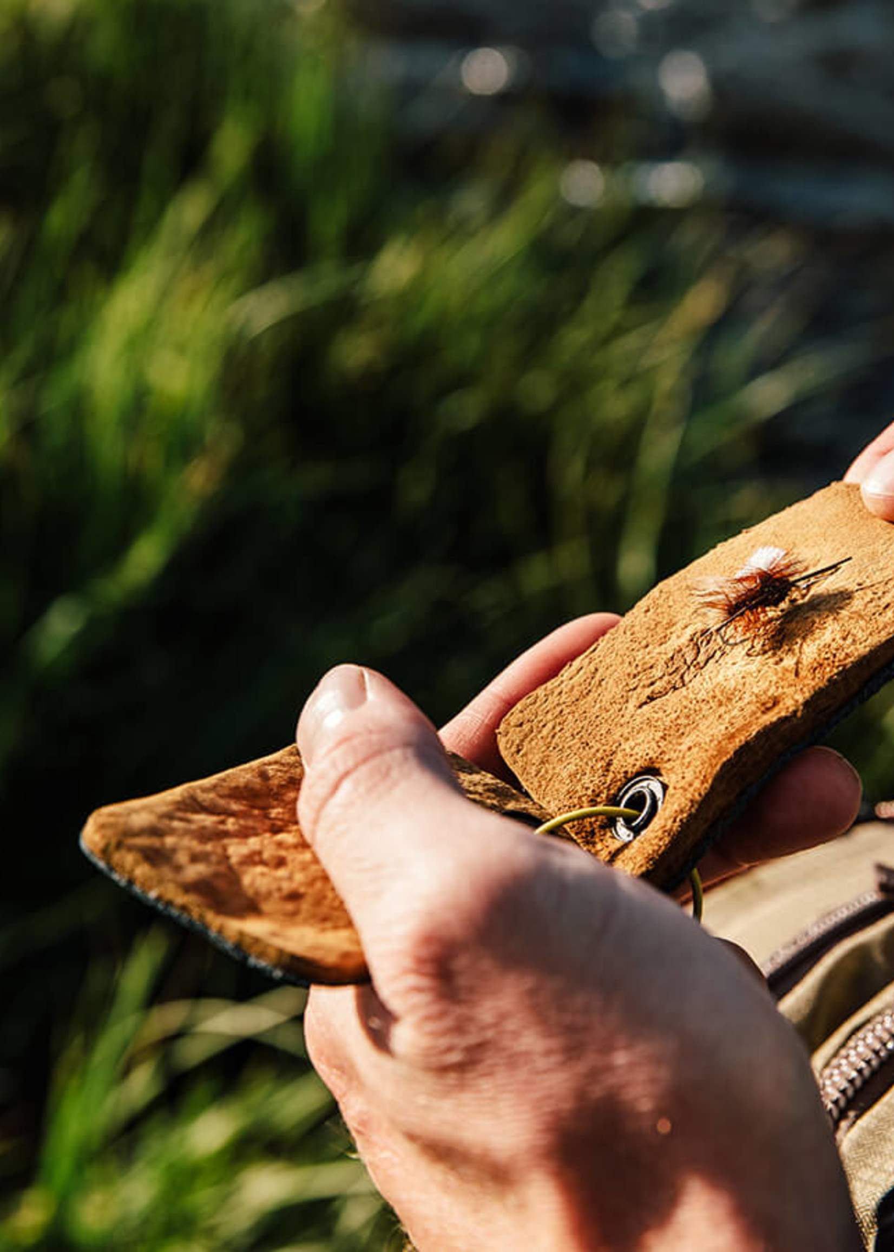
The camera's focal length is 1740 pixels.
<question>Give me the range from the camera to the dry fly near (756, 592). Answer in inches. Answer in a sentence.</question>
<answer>The z-distance from the camera to the dry fly near (756, 592) is 11.0 in.</answer>
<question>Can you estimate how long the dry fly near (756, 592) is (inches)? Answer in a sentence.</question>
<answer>At its longest, the dry fly near (756, 592) measures roughly 1.0 in.</answer>
